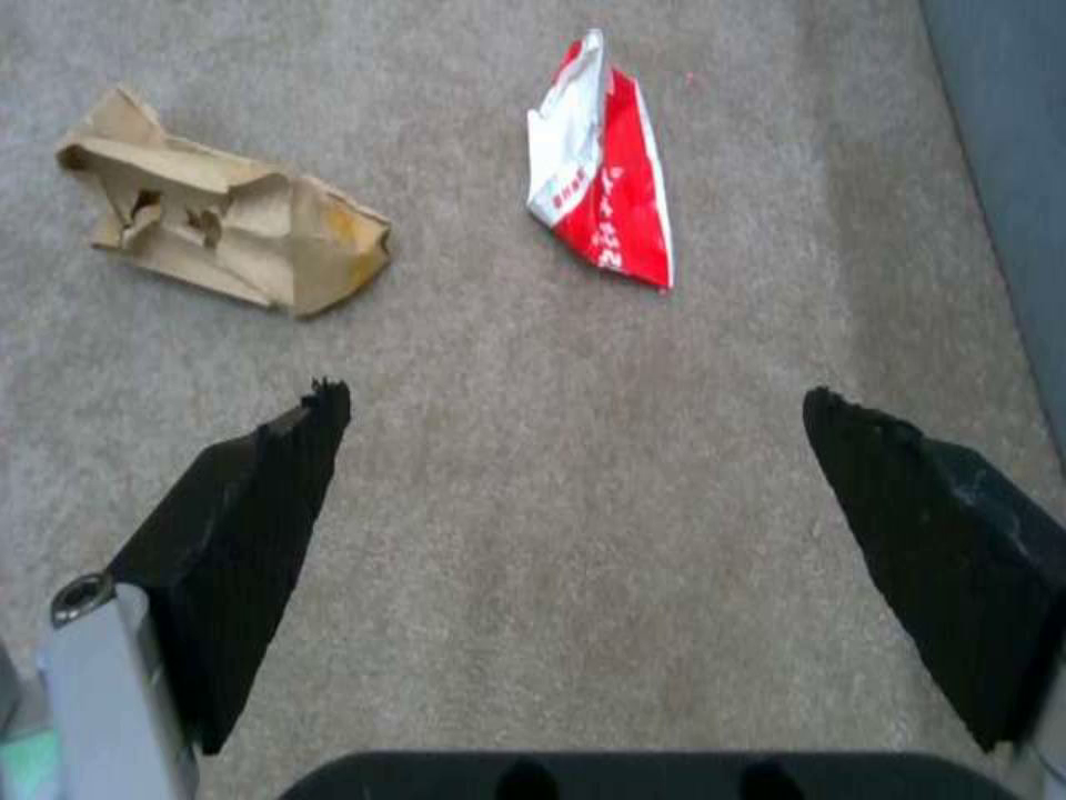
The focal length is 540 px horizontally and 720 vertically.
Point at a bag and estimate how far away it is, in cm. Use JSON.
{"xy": [221, 218], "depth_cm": 31.2}
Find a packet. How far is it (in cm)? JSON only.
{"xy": [602, 177], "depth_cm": 36.2}
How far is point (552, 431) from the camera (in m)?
0.327
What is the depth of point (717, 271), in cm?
38.5
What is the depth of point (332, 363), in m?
0.335
